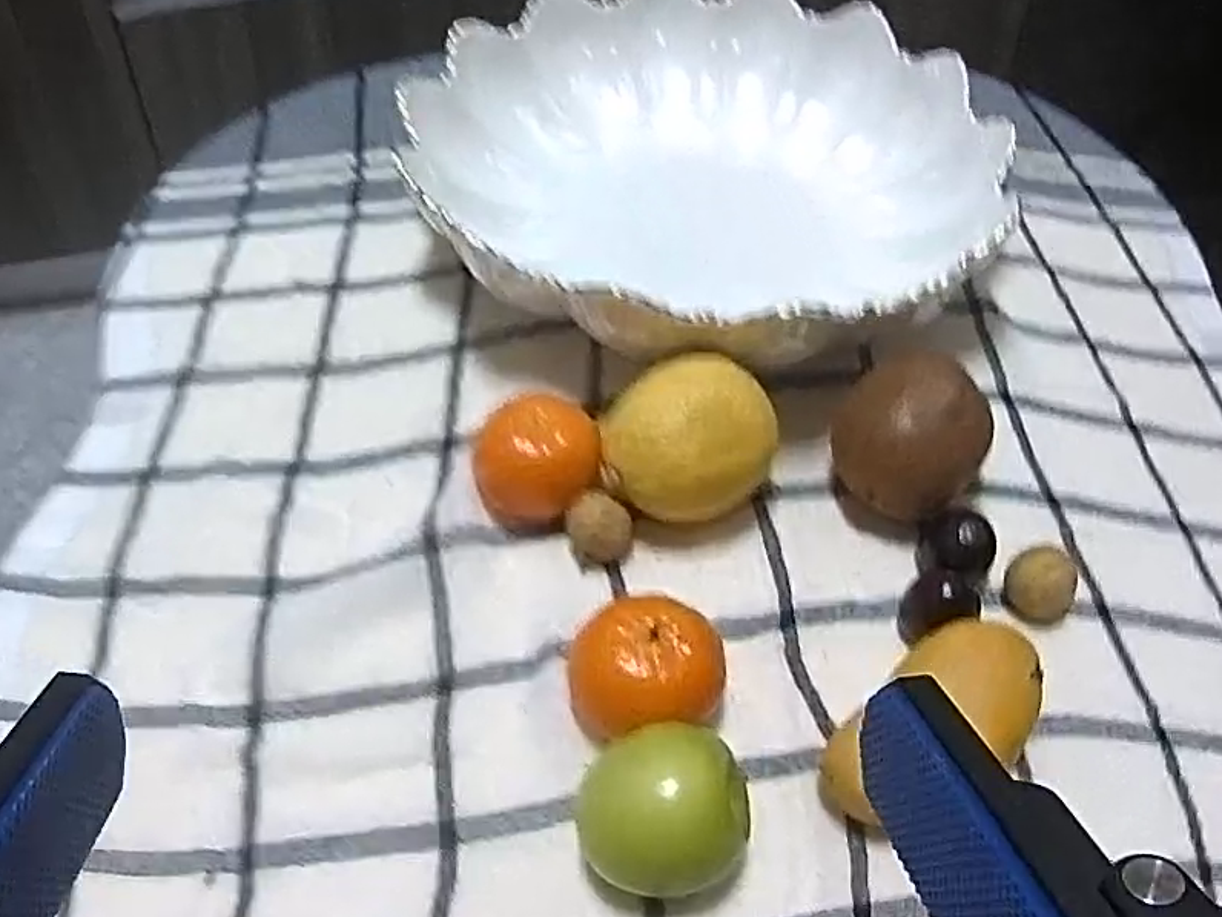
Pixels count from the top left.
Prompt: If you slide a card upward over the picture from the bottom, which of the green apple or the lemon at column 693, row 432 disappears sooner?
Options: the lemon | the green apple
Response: the green apple

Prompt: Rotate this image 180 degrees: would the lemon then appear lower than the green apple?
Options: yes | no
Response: yes

